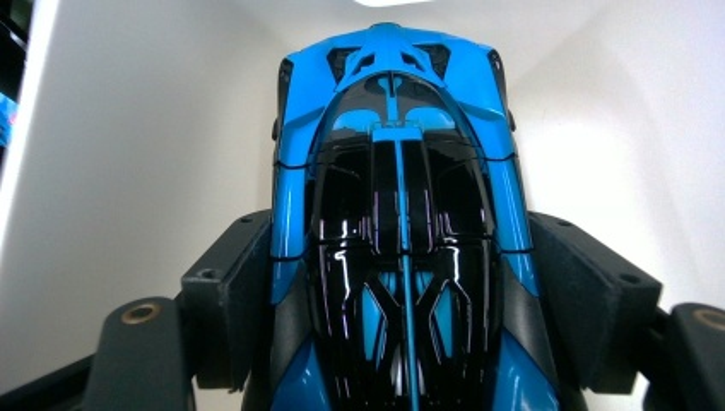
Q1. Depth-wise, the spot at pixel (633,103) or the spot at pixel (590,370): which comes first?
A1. spot at pixel (590,370)

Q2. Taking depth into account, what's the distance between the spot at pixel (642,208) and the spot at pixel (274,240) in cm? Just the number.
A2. 19.4

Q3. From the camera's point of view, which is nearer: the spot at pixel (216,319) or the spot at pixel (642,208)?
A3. spot at pixel (216,319)

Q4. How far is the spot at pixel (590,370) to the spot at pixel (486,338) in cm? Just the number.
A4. 1.8

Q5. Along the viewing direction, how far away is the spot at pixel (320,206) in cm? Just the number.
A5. 7.5

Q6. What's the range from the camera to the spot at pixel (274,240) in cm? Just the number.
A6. 7.9

